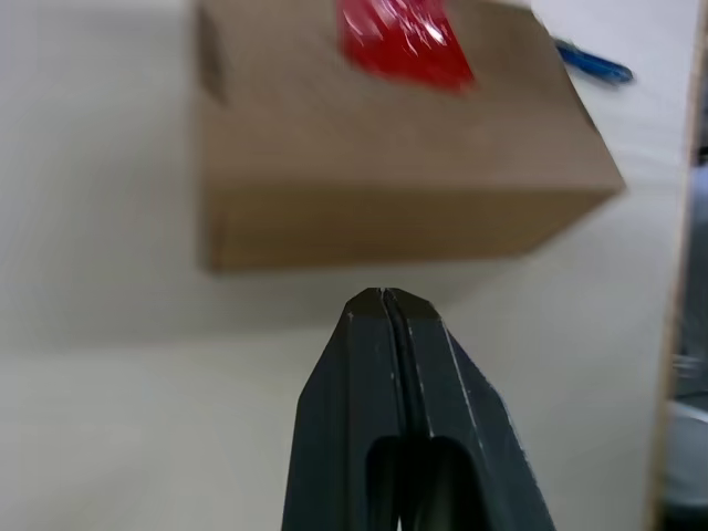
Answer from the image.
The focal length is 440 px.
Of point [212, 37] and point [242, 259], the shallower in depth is point [212, 37].
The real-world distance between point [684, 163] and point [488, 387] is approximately 27.6 cm.
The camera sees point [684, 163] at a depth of 25.7 cm.
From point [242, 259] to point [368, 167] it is 5.6 cm.
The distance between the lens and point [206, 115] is 11.3 cm.
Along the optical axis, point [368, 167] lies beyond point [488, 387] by 5.4 cm.
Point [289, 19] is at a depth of 13.7 cm.
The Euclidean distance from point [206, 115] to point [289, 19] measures 4.9 cm.
